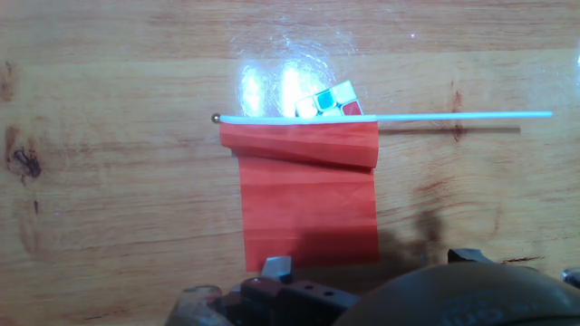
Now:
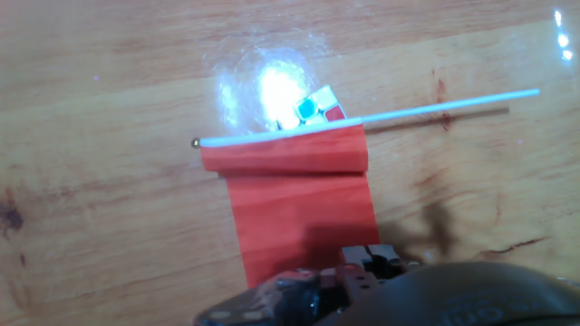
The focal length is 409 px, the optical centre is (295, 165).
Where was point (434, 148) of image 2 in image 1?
[442, 157]
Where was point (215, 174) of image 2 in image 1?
[228, 151]
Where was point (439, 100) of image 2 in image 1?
[453, 110]
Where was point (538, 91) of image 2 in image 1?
[551, 113]
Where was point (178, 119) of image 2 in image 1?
[200, 95]
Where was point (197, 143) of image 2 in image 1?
[217, 118]
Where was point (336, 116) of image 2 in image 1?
[353, 111]
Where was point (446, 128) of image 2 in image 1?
[457, 138]
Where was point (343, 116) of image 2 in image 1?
[359, 112]
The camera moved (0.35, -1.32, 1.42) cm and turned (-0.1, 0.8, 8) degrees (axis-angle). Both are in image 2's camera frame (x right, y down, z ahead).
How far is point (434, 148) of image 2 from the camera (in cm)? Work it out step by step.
Match in image 1: (442, 157)
Lens distortion: small
Without the rotation = (442, 157) rotated by (0.1, -0.8, -8) degrees = (433, 136)
Disparity in y = 136 − 148 = -12 px
Pixels from centre = 136 − 165 = -29 px
Depth = (focal length × move down − pixels from centre × move ahead) / disparity = (409 × (-1.32) − (-29) × 1.42) / (-12) = (-539.88 − (-41.18)) / (-12) = -498.7 / (-12) = 41.6 cm
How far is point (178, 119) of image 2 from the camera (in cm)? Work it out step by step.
Match in image 1: (200, 95)
Lens distortion: small
Without the rotation = (200, 95) rotated by (0.1, -0.8, -8) degrees = (185, 108)
Disparity in y = 108 − 119 = -11 px
Pixels from centre = 108 − 165 = -57 px
Depth = (focal length × move down − pixels from centre × move ahead) / disparity = (409 × (-1.32) − (-57) × 1.42) / (-11) = (-539.88 − (-80.94)) / (-11) = -458.94 / (-11) = 41.7 cm
